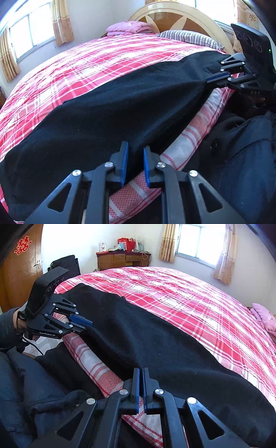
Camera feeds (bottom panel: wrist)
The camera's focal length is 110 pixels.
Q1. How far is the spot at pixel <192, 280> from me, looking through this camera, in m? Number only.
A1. 0.845

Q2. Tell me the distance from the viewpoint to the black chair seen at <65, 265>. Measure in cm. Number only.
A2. 118.9

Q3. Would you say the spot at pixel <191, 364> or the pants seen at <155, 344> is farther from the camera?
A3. pants seen at <155, 344>

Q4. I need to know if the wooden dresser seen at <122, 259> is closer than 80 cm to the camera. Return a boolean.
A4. false

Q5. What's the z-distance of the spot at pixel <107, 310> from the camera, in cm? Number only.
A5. 25.6

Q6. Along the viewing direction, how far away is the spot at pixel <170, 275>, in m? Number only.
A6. 0.774

